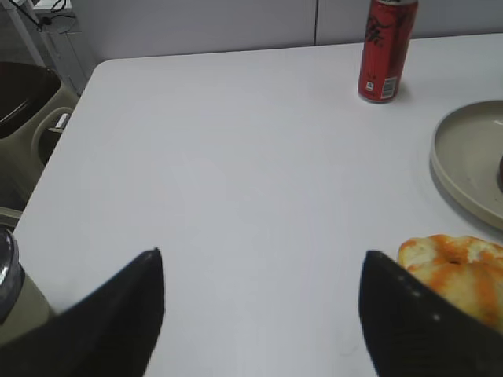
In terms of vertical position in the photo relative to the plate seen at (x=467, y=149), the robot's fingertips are further down.
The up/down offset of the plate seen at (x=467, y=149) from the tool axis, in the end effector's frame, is 57 millimetres down.
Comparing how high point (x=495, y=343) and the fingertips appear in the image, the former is lower.
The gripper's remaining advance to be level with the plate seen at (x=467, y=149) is 331 millimetres.
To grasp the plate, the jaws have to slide right.
